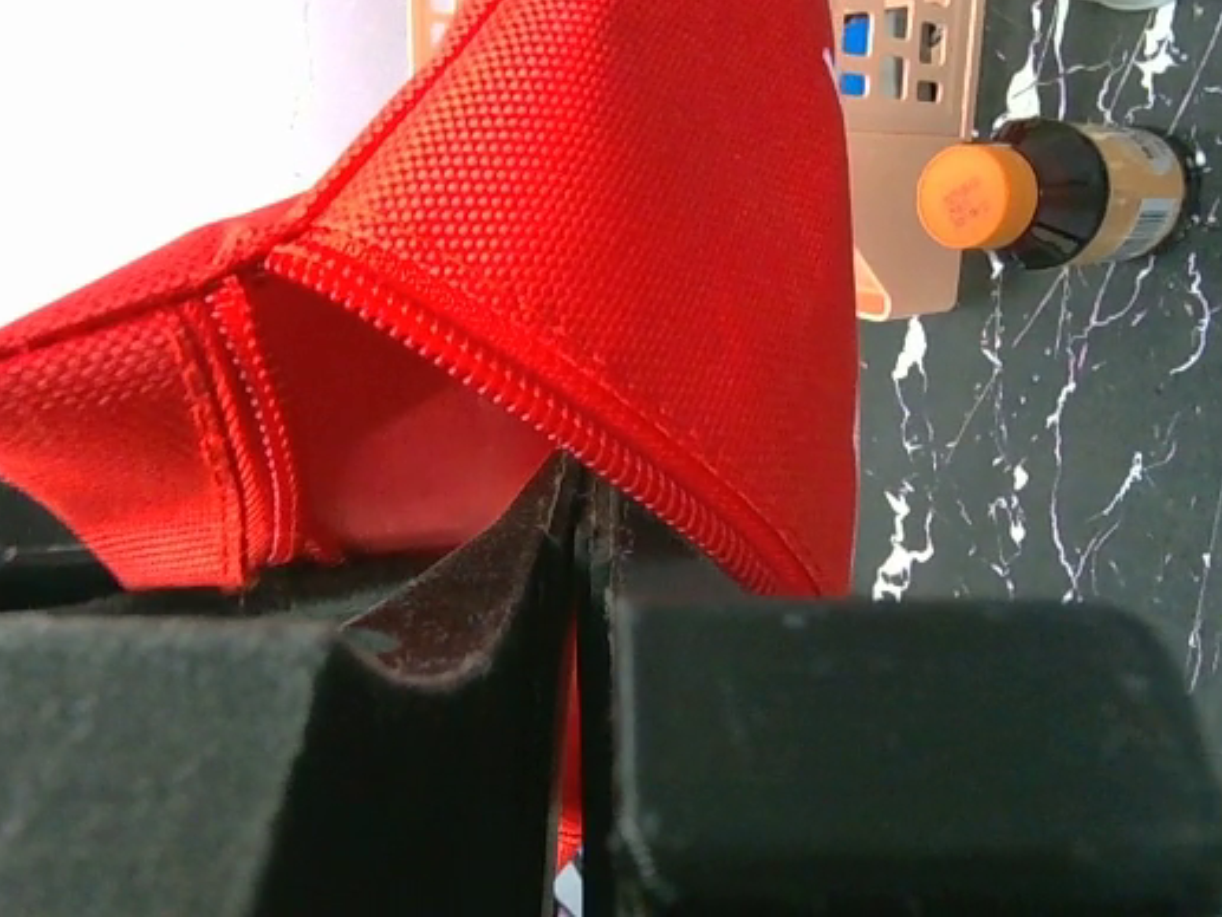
Query: Distance of the orange cap near (977, 190) from the lens?
Result: ~25.0 centimetres.
Query: 7.7 centimetres wide hole, the orange cap near (977, 190) pass or not
Result: Yes.
